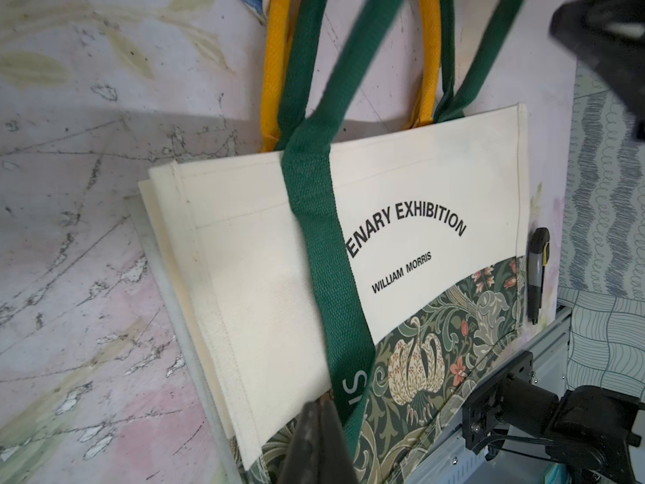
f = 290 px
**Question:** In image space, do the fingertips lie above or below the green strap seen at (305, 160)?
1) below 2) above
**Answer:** 1

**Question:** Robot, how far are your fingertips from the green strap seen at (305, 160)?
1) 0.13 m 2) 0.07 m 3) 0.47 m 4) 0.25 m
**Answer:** 1

